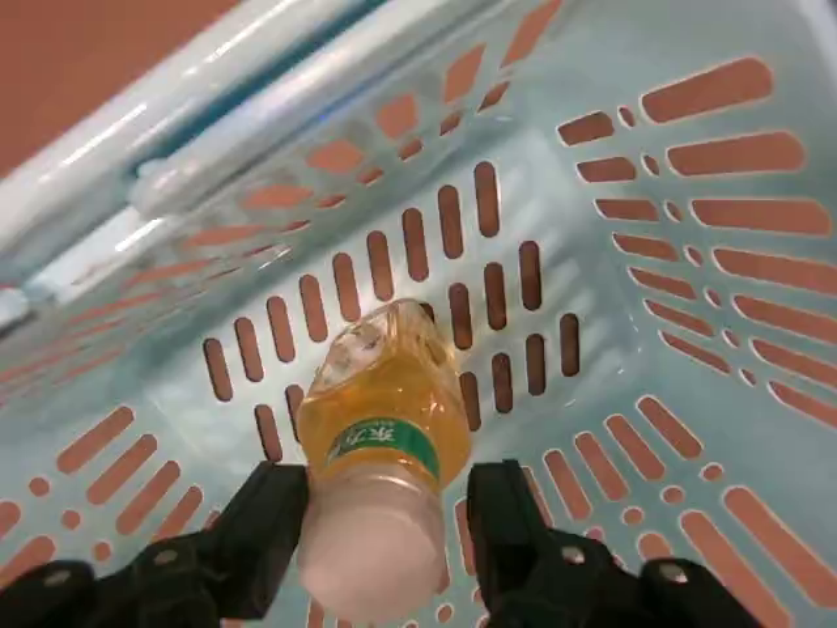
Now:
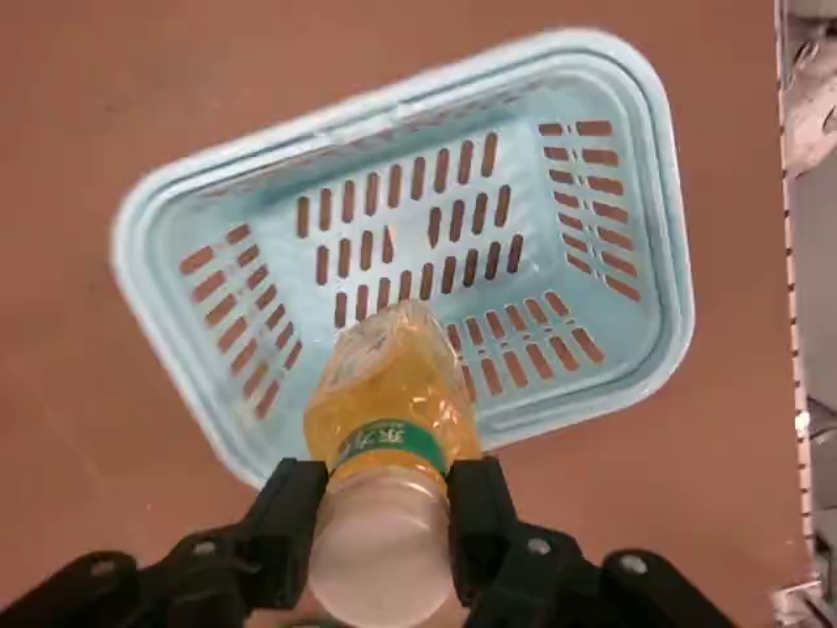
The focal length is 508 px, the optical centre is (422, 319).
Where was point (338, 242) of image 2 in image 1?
[282, 393]
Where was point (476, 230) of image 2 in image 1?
[497, 324]
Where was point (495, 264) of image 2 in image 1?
[541, 370]
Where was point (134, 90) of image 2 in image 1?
out of view
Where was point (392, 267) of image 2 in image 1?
hidden
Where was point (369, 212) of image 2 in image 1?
[318, 337]
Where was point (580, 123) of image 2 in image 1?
[649, 97]
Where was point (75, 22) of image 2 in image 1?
out of view
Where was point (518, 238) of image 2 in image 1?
[570, 321]
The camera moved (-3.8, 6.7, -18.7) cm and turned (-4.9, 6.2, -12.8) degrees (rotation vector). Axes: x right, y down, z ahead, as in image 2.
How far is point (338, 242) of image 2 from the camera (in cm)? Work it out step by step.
Match in image 1: (282, 393)
Lens distortion: small
Without the rotation = (282, 393) rotated by (4.9, -6.2, 12.8) degrees = (214, 311)
Disparity in x = 214 - 338 = -124 px
Pixels from centre = 214 - 422 = -208 px
Depth = (focal length * move right - pixels from centre * move ahead) / disparity = (508 * (-3.8) - (-208) * (-18.7)) / (-124) = (-1930.4 - 3889.6) / (-124) = -5820 / (-124) = 46.9 cm
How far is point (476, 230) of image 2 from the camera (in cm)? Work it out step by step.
Match in image 1: (497, 324)
Lens distortion: small
Without the rotation = (497, 324) rotated by (4.9, -6.2, 12.8) degrees = (444, 291)
Disparity in y = 291 - 230 = 61 px
Pixels from centre = 291 - 319 = -28 px
Depth = (focal length * move down - pixels from centre * move ahead) / disparity = (508 * 6.7 - (-28) * (-18.7)) / 61 = (3403.6 - 523.6) / 61 = 2880 / 61 = 47.2 cm
